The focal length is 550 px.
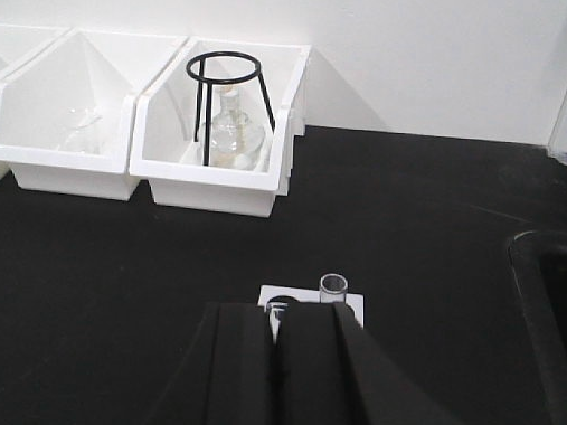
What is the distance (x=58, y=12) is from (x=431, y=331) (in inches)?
23.59

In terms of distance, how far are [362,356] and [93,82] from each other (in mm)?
722

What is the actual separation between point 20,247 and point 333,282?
331 millimetres

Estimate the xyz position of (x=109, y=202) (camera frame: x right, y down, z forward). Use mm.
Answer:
(-191, -11, 605)

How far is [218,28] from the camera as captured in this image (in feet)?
2.276

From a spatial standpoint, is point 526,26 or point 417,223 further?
point 526,26

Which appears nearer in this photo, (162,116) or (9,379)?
(9,379)

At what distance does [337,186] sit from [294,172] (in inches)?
2.16

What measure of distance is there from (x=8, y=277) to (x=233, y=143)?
26.7 cm

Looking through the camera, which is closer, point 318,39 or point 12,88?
point 12,88

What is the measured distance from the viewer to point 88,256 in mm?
537

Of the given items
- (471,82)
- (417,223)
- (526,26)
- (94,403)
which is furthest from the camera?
(471,82)

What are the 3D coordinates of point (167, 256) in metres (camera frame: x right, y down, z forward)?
(-0.113, 0.043, 0.540)

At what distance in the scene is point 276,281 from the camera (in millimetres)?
517

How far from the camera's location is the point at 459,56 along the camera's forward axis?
0.670m

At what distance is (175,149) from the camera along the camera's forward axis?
2.138 feet

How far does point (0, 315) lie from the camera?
0.478m

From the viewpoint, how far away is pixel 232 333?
102 millimetres

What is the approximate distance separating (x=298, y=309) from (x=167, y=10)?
0.655m

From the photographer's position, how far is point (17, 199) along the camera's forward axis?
60.7cm

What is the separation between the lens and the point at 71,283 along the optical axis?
0.509 meters

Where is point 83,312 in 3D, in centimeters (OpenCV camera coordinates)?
(-17.3, 8.7, 48.2)

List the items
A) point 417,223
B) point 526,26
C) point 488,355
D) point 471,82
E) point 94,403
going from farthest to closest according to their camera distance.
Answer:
point 471,82 > point 526,26 > point 417,223 > point 488,355 > point 94,403
